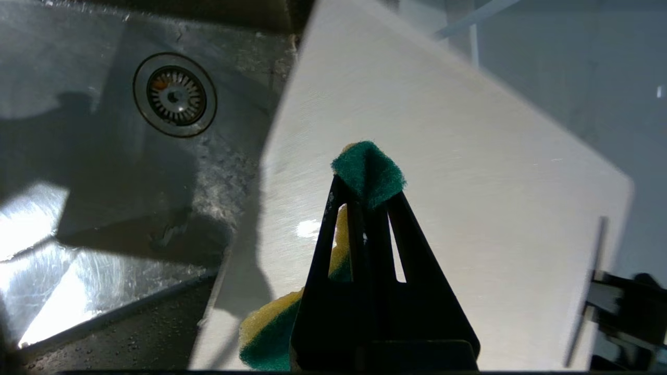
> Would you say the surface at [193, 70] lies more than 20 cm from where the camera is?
yep
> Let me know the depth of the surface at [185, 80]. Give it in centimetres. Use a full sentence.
Relative to the camera, the surface at [185, 80] sits at a depth of 49.8 cm.
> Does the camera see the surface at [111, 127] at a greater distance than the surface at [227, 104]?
nope
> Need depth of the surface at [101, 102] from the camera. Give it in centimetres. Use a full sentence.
The surface at [101, 102] lies at roughly 42.0 cm from the camera.
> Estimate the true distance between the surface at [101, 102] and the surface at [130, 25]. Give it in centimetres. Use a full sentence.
A string stretched from the surface at [101, 102] to the surface at [130, 25] would measure 11.1 cm.
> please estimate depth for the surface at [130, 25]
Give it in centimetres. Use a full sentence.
The distance from the camera to the surface at [130, 25] is 43.9 cm.
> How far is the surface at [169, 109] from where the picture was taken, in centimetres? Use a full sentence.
The distance between the lens and the surface at [169, 109] is 48.1 cm.
